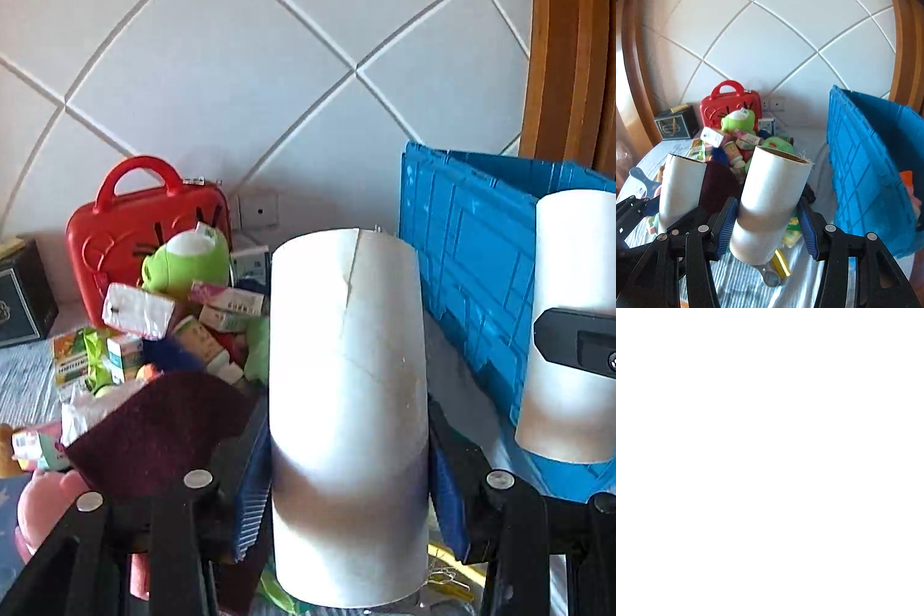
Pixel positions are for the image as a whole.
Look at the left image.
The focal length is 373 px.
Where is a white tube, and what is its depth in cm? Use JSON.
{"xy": [347, 419], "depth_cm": 9.6}
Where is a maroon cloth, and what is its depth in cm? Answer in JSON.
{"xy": [152, 437], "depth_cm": 27.5}
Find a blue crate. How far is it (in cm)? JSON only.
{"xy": [475, 279], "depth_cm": 47.5}
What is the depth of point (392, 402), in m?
0.100
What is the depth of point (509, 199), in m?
0.359
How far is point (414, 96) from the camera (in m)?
0.709
